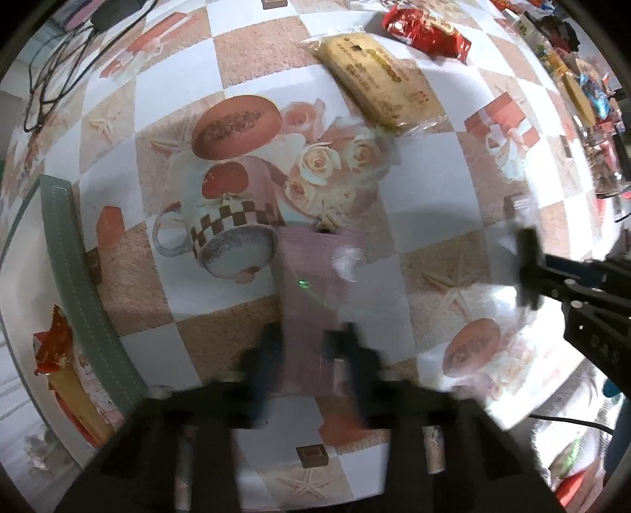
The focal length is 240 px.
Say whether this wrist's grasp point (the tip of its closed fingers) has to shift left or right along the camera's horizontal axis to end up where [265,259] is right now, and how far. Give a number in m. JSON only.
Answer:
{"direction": "left", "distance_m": 0.024}

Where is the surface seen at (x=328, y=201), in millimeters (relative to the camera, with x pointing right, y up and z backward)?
(10, 37, -129)

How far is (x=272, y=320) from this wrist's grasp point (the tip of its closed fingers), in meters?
0.022

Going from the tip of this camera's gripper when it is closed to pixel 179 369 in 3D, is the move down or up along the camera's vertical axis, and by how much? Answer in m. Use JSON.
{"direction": "down", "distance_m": 0.033}

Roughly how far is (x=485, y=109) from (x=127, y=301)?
0.303 meters

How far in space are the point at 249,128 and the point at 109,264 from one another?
0.435 ft

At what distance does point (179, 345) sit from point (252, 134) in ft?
0.452

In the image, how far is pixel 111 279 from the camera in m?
0.129

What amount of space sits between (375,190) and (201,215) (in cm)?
10.0

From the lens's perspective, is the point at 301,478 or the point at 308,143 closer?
the point at 308,143

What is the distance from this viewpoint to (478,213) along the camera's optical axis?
0.432 feet

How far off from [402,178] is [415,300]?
0.073 meters

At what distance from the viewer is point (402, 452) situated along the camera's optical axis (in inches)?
1.78

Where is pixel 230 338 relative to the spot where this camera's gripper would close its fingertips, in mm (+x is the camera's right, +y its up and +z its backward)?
(-47, -6, -5)

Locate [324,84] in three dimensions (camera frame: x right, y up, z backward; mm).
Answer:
(9, 116, -121)

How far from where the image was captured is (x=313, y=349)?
0.383 feet

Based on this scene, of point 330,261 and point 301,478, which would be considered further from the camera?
point 301,478

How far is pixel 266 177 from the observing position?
0.126m

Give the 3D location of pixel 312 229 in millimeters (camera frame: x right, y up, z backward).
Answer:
(1, 21, -130)

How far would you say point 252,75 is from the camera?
0.118 metres

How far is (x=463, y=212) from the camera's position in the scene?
131 millimetres

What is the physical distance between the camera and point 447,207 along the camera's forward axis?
13.1cm

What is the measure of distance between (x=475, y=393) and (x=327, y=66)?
0.266m

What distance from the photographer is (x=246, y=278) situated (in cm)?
13.2
